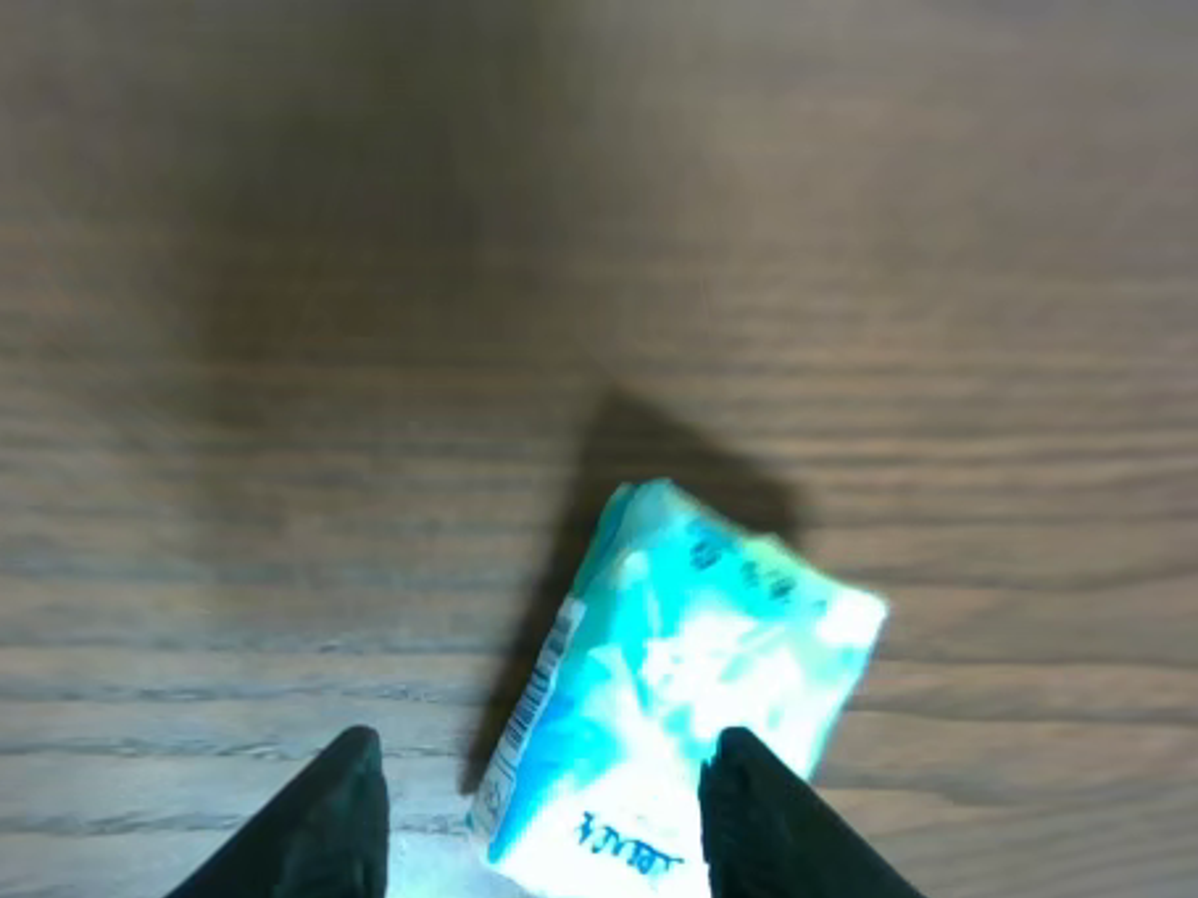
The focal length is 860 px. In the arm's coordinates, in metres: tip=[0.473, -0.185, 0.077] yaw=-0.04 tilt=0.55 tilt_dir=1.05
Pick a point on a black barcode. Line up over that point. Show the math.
Black barcode: at (527, 709)
Spot straight below the gripper: (426, 656)
Offset right in the image ≈ 0.015 m
Offset up in the image ≈ -0.007 m
Image right, in the arm's axes = (cos(yaw), sin(yaw)) = (cos(-0.04), sin(-0.04)) = (0.999, -0.040)
Image up, in the arm's axes = (-sin(yaw), cos(yaw)) = (0.040, 0.999)
Move = offset right × image right + offset up × image up = 0.015 × (0.999, -0.040) + (-0.007) × (0.040, 0.999) = (0.015, -0.008) m
New position = tip + move = (0.473, -0.185) + (0.015, -0.008) = (0.488, -0.193) m
Length of the move = √(0.015² + (-0.008)²) = 0.017 m
Lined up before the move (within 0.02 m)? 0.017 < 0.02, so yes
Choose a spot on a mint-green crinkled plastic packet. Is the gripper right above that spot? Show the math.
Mint-green crinkled plastic packet: at (709, 635)
Spot straight below the gripper: (426, 656)
Offset right in the image ≈ 0.045 m
Offset up in the image ≈ 0.007 m
Image right, in the arm's axes = (cos(yaw), sin(yaw)) = (cos(-0.04), sin(-0.04)) = (0.999, -0.040)
Image up, in the arm's axes = (-sin(yaw), cos(yaw)) = (0.040, 0.999)
Move = offset right × image right + offset up × image up = 0.045 × (0.999, -0.040) + 0.007 × (0.040, 0.999) = (0.045, 0.005) m
New position = tip + move = (0.473, -0.185) + (0.045, 0.005) = (0.518, -0.180) m
Length of the move = √(0.045² + 0.005²) = 0.045 m
Lined up (within 0.02 m)? 0.045 ≥ 0.02, so no
